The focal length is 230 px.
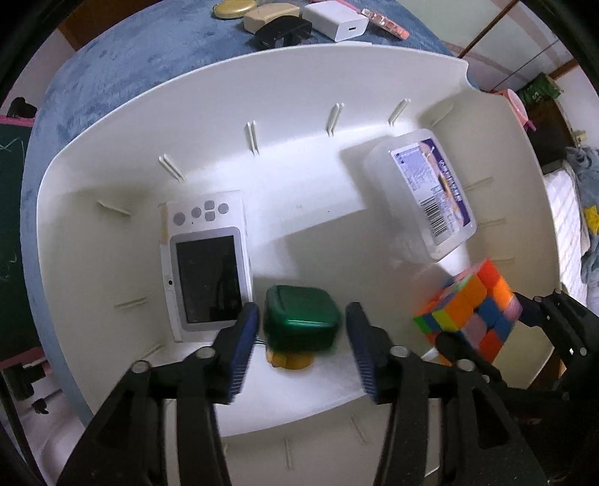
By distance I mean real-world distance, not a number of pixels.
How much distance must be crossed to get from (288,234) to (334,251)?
3.4cm

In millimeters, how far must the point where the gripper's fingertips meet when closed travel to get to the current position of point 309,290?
15

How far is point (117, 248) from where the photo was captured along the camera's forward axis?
5.02 inches

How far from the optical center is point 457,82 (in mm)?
113

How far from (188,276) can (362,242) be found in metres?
0.118

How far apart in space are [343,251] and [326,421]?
14.0 cm

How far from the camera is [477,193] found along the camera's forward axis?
163 millimetres

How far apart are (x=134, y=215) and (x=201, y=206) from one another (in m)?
0.071

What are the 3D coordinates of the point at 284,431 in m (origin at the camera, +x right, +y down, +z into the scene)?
(-0.013, 0.150, 0.146)

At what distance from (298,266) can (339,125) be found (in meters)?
0.111

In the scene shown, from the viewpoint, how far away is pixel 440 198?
0.135 metres

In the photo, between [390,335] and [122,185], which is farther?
[390,335]

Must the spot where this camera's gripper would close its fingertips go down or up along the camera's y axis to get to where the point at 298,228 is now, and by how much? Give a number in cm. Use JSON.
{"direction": "up", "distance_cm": 5.0}

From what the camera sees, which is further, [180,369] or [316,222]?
[316,222]

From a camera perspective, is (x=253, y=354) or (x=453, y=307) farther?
(x=253, y=354)

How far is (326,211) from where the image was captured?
0.159m

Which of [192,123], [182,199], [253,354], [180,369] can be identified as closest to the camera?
[180,369]

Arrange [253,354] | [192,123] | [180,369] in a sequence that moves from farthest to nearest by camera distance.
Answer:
[253,354] > [192,123] > [180,369]

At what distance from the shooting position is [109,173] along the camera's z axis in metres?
0.096

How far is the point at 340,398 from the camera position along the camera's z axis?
0.507 feet

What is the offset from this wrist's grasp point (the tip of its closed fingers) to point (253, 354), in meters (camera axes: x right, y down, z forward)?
(-0.033, 0.039, 0.019)

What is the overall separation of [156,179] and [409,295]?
20.7 cm

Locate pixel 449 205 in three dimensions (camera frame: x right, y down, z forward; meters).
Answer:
(0.104, -0.031, 0.135)

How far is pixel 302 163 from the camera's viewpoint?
159 millimetres

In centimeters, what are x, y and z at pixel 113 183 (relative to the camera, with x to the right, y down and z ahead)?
(-12.0, -4.3, 10.7)

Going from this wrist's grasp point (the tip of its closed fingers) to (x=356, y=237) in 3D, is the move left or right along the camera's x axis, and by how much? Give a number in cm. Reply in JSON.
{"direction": "right", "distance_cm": 4.0}

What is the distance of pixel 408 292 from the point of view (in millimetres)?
164
